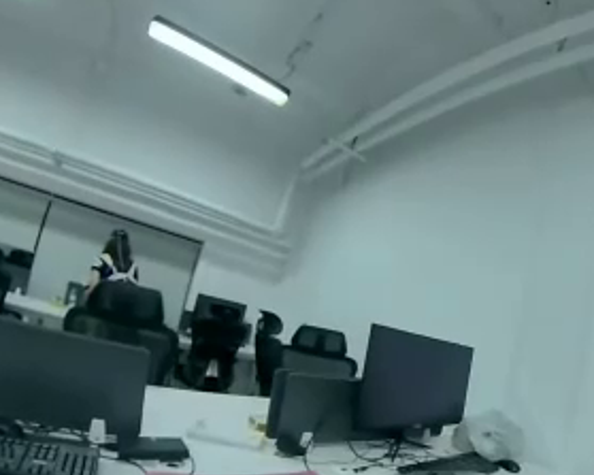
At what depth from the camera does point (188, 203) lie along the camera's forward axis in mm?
3504

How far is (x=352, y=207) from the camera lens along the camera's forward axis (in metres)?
3.30

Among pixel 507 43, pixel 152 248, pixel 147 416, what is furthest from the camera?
pixel 152 248

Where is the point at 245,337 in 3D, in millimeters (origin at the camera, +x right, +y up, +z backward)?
(-529, -944, -3182)

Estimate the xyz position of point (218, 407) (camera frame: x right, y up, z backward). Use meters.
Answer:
(-0.363, -0.670, -1.272)

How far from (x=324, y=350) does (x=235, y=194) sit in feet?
7.56

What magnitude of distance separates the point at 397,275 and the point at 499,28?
1.96 metres

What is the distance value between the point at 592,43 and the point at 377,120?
163.7 cm

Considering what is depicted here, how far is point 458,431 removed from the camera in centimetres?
109.0

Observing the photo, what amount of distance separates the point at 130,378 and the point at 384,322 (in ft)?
5.77

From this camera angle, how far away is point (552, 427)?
90.1cm

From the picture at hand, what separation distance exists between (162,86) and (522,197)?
3698 millimetres

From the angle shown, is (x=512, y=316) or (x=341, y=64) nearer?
(x=512, y=316)

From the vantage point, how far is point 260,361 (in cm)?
244.7

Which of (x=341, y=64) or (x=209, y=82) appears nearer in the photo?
(x=341, y=64)

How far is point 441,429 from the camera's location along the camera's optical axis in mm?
1178

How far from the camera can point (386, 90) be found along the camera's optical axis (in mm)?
2935

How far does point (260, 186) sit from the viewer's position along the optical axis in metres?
3.92

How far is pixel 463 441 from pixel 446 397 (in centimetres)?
21.8

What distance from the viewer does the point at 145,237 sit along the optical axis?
3.90 metres

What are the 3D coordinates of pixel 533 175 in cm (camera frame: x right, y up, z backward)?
(128.4, 42.7, -152.4)

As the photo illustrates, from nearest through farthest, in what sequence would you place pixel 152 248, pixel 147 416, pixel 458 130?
pixel 147 416
pixel 458 130
pixel 152 248

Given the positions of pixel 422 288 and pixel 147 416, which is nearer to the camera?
pixel 147 416
